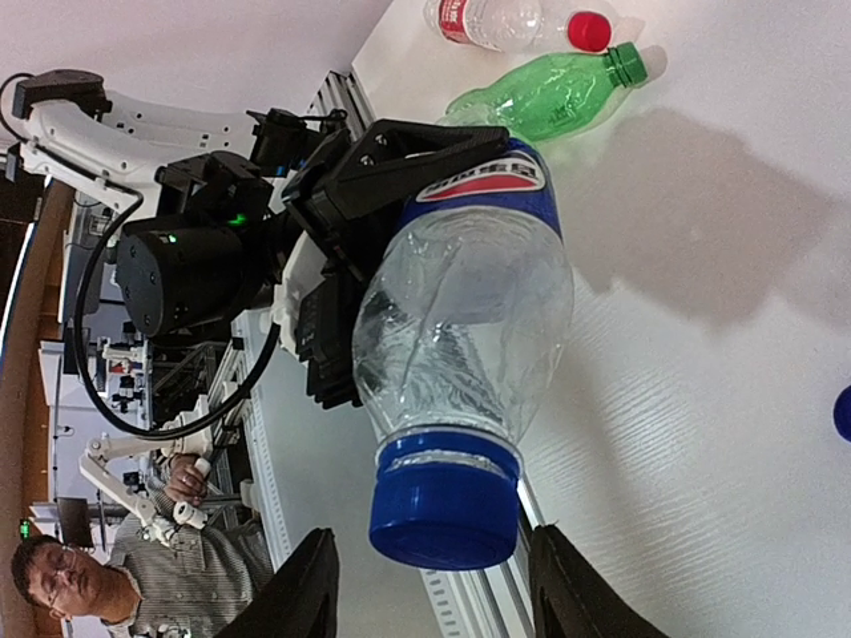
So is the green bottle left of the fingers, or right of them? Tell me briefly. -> Hmm, right.
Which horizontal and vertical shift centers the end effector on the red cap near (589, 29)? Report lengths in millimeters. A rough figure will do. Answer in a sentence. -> You'd go 116 mm right and 162 mm up.
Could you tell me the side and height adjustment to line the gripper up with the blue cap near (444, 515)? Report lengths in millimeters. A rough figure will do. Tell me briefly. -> Approximately 2 mm right and 18 mm up.
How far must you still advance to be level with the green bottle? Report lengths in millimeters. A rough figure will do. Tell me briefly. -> Roughly 268 mm ahead of the tips.
